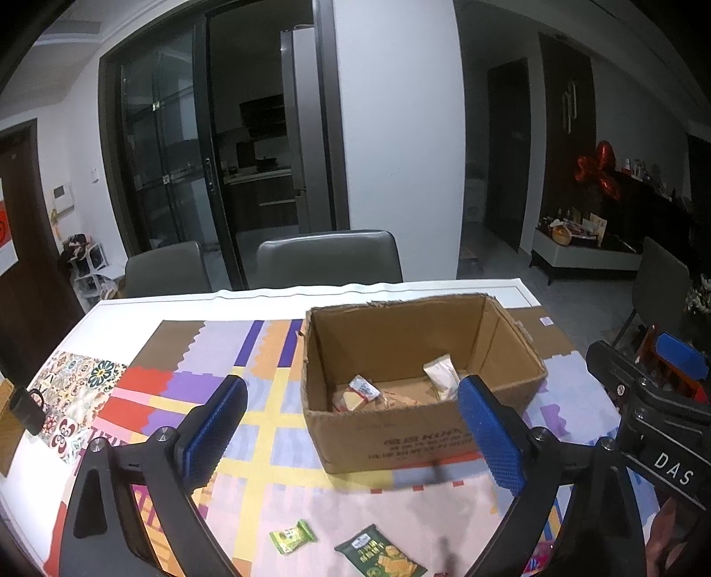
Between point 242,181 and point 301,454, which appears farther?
point 242,181

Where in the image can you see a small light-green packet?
(293, 536)

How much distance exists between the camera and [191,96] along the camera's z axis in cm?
101.2

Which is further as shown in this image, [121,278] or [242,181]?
[242,181]

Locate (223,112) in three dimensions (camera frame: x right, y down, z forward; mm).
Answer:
(-1651, -2429, 2605)

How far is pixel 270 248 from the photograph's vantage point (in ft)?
2.235

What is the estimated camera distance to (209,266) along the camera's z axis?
1658mm

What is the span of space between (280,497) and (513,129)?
331.5cm

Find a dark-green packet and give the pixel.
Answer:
[380,555]

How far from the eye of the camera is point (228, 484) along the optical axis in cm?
27.0

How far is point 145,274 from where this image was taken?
2.470 feet

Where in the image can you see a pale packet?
(442, 375)

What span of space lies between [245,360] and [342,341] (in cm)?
22.8

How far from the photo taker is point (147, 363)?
46.2 centimetres

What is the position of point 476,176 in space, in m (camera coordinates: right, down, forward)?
(1.629, -1.636, 3.047)

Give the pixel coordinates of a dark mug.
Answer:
(28, 411)

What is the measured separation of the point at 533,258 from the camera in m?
2.175

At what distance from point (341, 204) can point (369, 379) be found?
109.3 centimetres

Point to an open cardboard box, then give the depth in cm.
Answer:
(400, 437), 23.2 cm

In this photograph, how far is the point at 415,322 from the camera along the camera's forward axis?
0.341m

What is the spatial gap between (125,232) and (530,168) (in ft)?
11.201

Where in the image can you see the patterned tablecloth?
[267,426]

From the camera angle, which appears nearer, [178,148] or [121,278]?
[178,148]
